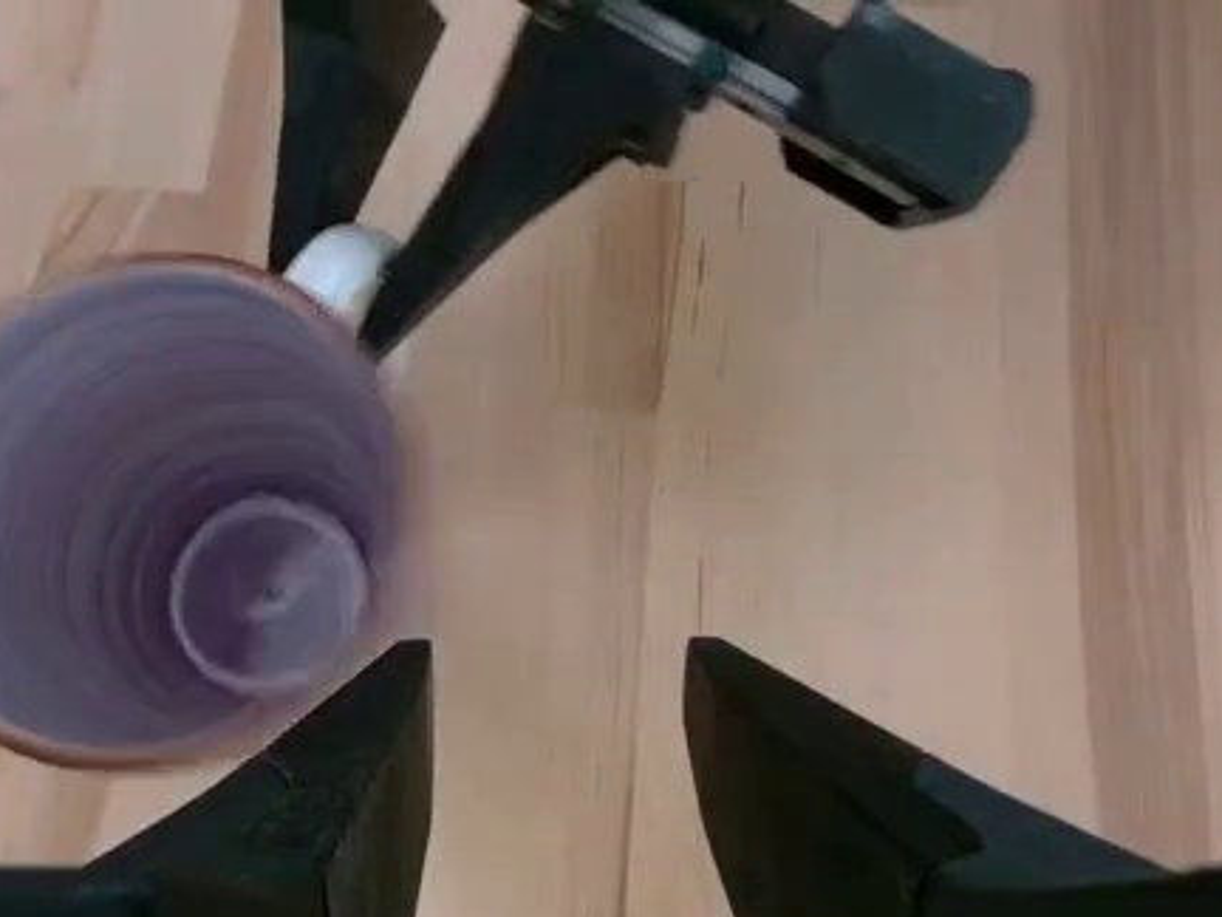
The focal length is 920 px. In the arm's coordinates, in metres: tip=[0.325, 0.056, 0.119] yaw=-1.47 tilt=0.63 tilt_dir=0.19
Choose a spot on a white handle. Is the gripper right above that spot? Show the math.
White handle: pixel (335, 270)
Spot straight below the gripper: (559, 725)
Offset right in the image ≈ -0.042 m
Offset up in the image ≈ 0.081 m
Image right, in the arm's axes = (cos(yaw), sin(yaw)) = (cos(-1.47), sin(-1.47)) = (0.101, -0.995)
Image up, in the arm's axes = (-sin(yaw), cos(yaw)) = (0.995, 0.101)
Move = offset right × image right + offset up × image up = -0.042 × (0.101, -0.995) + 0.081 × (0.995, 0.101) = (0.076, 0.050) m
Goal = tip + move = (0.325, 0.056) + (0.076, 0.050) = (0.401, 0.106) m
Distance to move = √(0.076² + 0.050²) = 0.091 m
Lined up (within 0.02 m)? 0.091 ≥ 0.02, so no
